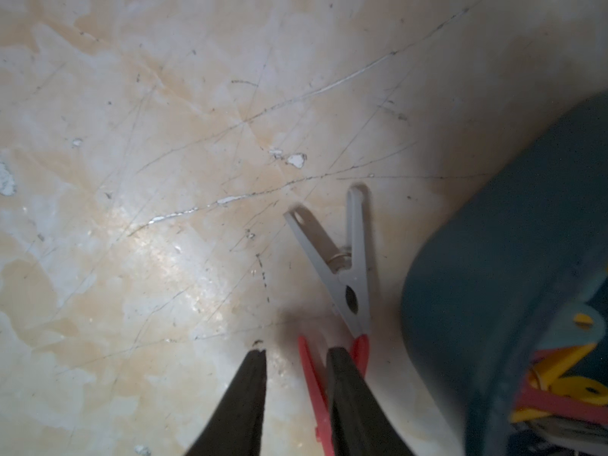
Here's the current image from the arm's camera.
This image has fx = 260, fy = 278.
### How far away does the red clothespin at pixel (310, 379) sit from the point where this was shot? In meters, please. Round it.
Approx. 0.11 meters

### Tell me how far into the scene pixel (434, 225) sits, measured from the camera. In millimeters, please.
Approx. 117 millimeters

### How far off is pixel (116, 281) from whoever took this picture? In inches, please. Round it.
Approx. 4 inches

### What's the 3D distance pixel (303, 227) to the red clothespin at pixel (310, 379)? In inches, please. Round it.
Approx. 2 inches

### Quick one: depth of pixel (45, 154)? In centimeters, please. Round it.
Approx. 10 centimeters

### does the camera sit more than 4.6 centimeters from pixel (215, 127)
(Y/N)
Y

